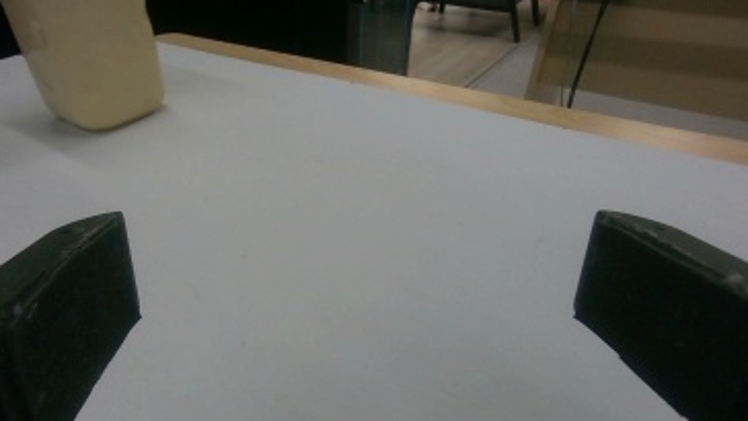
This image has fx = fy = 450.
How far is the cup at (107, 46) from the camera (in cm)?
35.1
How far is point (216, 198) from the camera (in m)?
0.290
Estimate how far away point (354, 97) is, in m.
0.421
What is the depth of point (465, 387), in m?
0.178
